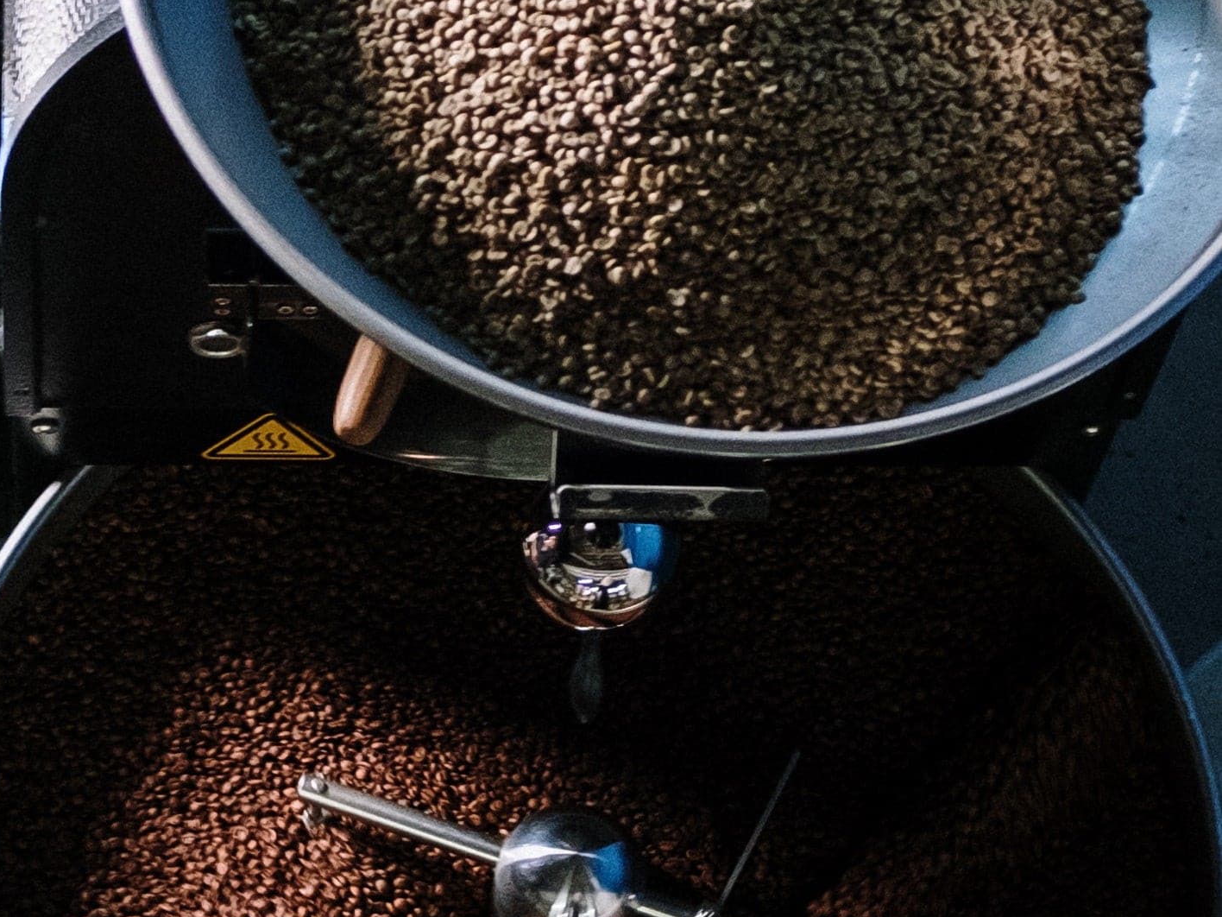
Relative to the camera, the metal bracket near (655, 503) sits at a depth of 5.5 ft.
The spot at (233, 353) appears at a camera distance of 5.9 ft.
Measured from the camera, the metal stirring paddle is 6.5 ft away.
The spot at (178, 379) sits 5.9 ft from the camera.
